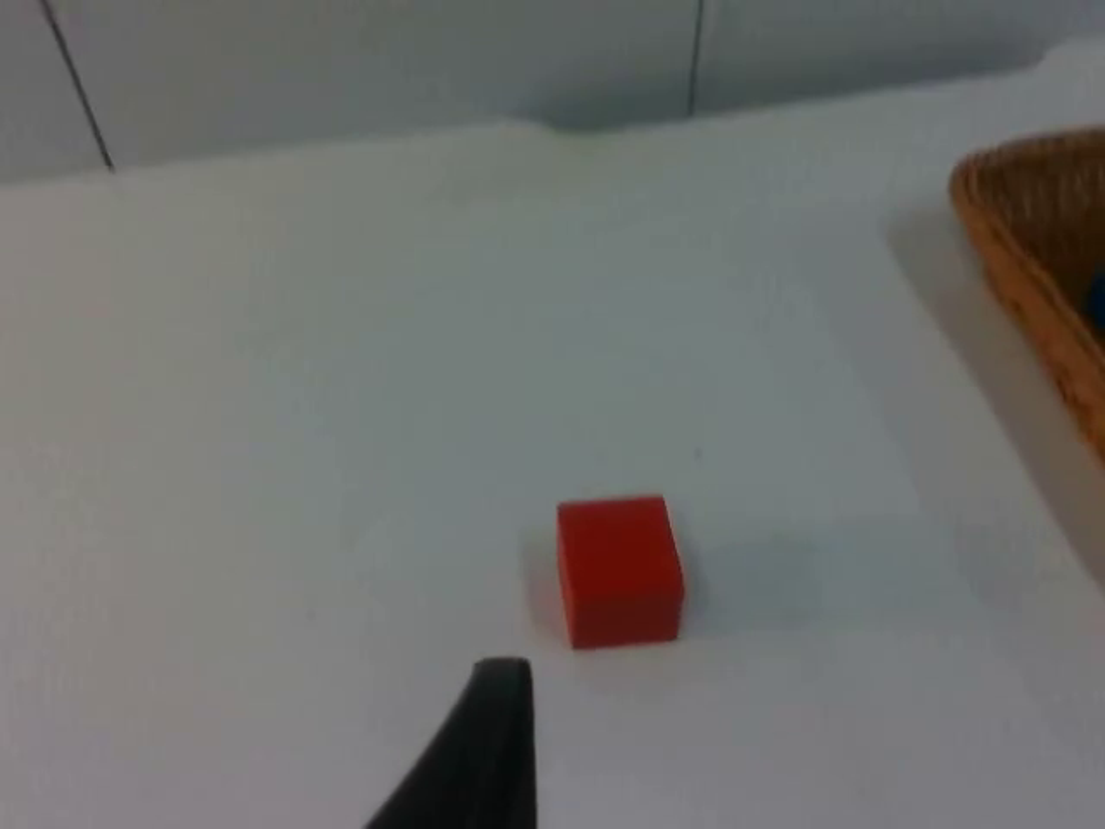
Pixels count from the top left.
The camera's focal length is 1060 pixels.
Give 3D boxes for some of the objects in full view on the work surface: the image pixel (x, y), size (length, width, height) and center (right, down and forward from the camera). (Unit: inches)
- red cube: [622, 577]; [2.0, 1.9, 2.0]; [1.1, 2.9, 18.5] in

